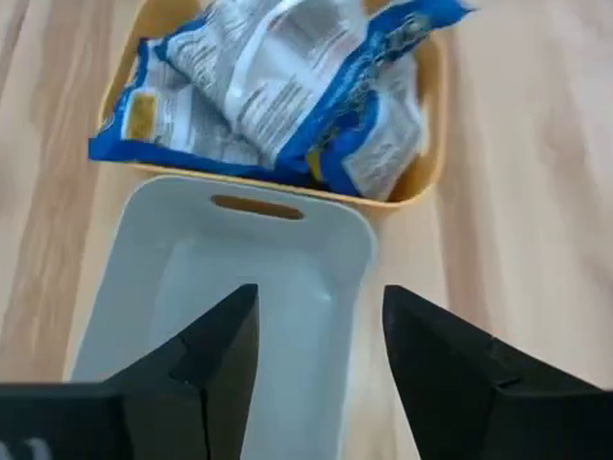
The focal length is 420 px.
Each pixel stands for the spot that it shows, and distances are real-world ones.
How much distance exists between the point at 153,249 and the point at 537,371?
0.253m

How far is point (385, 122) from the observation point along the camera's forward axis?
23.2 cm

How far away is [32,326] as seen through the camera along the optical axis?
279 millimetres

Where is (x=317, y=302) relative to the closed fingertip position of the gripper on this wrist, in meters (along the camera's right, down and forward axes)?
(0.004, 0.034, 0.194)

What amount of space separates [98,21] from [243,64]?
0.265 m

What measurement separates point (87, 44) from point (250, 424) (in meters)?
0.363

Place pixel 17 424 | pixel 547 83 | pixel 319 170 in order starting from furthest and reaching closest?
pixel 547 83
pixel 319 170
pixel 17 424

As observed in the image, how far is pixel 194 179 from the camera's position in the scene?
229mm

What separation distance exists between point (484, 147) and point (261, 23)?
0.237 meters

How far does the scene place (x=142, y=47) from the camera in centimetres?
25.4

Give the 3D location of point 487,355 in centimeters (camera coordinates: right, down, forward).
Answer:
(3.0, 2.1, 6.9)

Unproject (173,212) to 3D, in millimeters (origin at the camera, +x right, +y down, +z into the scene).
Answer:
(-88, -11, 267)

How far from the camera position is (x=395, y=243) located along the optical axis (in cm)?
32.7

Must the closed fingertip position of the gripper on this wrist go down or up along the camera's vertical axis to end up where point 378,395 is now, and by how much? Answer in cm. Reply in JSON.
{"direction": "down", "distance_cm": 9.4}

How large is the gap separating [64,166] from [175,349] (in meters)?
0.321

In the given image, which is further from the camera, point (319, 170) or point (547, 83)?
point (547, 83)

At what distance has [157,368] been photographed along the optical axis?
0.201 ft

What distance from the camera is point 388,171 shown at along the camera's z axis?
9.72 inches

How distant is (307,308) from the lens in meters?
0.301

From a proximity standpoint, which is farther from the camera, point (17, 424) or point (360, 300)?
point (360, 300)

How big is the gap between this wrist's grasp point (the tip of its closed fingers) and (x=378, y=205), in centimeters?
13.9

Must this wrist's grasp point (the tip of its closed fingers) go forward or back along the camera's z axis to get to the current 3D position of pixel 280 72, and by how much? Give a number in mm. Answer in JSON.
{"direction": "forward", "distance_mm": 105}

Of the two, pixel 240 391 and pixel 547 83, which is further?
pixel 547 83

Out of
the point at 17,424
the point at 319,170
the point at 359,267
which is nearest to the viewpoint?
the point at 17,424

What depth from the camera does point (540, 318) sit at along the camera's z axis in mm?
315

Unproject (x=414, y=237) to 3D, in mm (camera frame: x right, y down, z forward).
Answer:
(84, 6, 330)

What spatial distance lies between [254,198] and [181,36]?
0.333 ft
